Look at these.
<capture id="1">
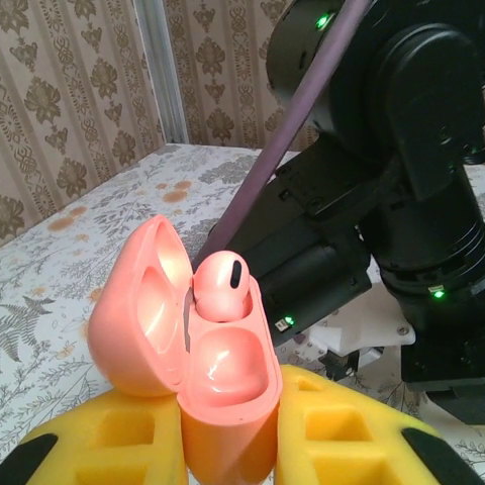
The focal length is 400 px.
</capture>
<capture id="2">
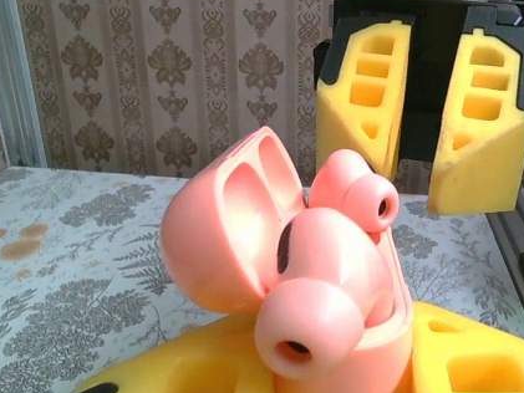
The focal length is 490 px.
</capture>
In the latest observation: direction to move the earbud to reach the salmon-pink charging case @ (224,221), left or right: left
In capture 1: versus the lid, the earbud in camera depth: farther
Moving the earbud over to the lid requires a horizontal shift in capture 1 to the left.
